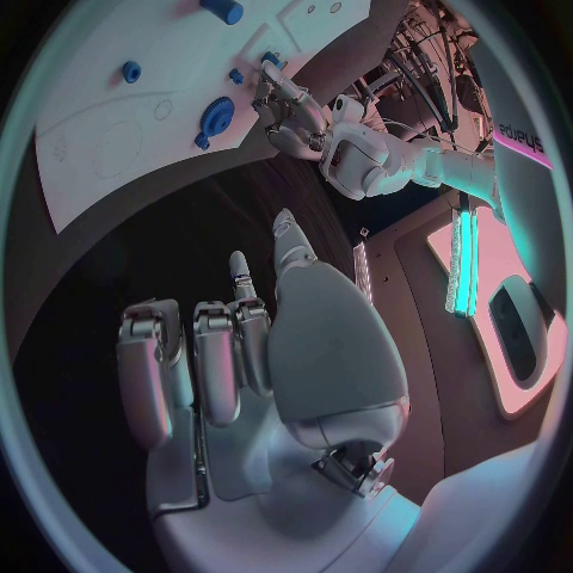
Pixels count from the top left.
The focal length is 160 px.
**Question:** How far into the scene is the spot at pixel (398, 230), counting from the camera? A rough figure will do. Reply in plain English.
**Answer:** The spot at pixel (398, 230) is at a depth of 2.04 m.

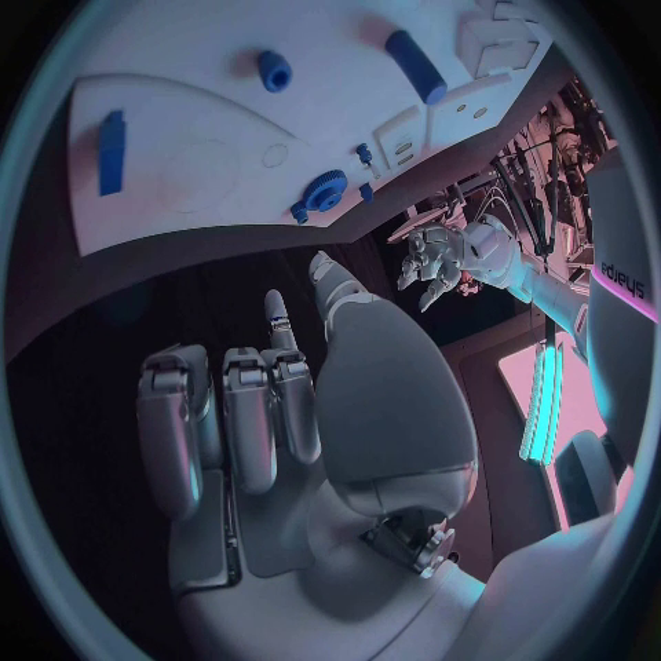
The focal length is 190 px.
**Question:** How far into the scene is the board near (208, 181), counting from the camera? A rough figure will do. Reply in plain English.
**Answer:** The board near (208, 181) is at a depth of 0.11 m.

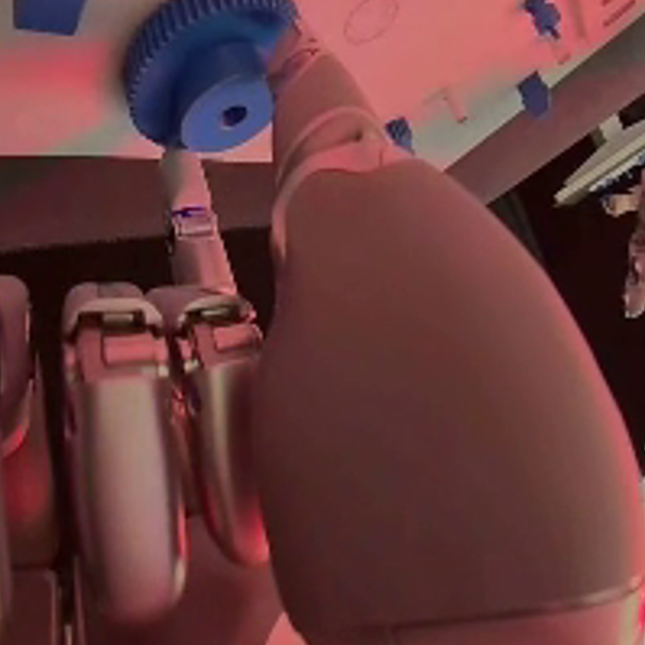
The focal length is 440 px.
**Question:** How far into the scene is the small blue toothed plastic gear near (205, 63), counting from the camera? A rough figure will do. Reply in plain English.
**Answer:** The small blue toothed plastic gear near (205, 63) is at a depth of 0.11 m.

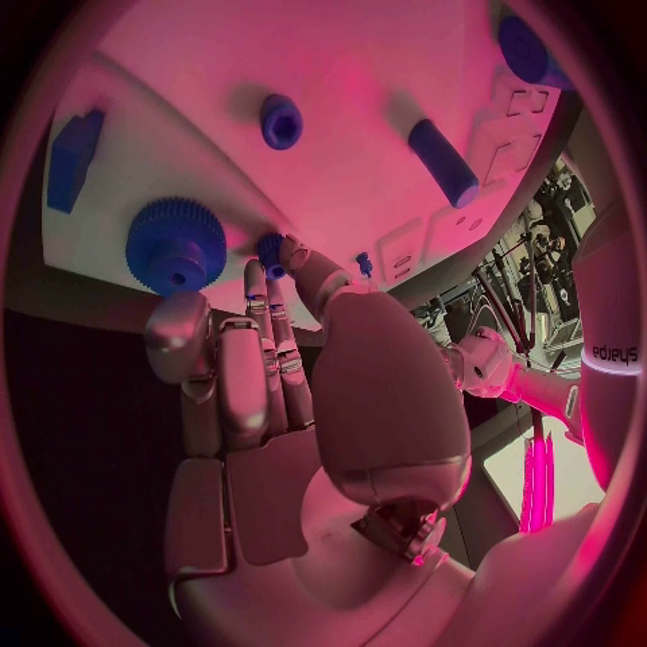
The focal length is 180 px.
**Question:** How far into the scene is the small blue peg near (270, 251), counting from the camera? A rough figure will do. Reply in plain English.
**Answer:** The small blue peg near (270, 251) is at a depth of 0.11 m.

